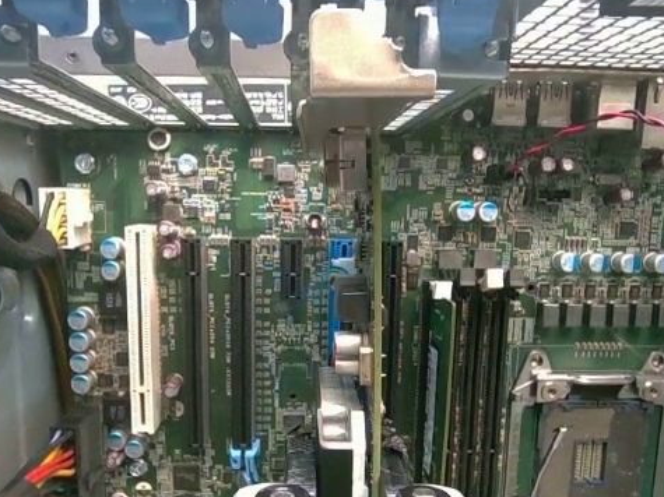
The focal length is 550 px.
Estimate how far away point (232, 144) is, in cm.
22.6
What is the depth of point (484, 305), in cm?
23.1
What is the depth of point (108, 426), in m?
0.235
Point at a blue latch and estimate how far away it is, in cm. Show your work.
Position in the image: (255, 4)
Edge pixels: (222, 7), (281, 7)
Size in the image = 281 - 222 = 59 px
True size: about 1.1 cm
Depth = focal length * true size / size in the image = 550 * 1.1 / 59 = 10.3 cm
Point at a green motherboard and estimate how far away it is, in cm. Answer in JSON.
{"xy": [276, 193], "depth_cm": 22.9}
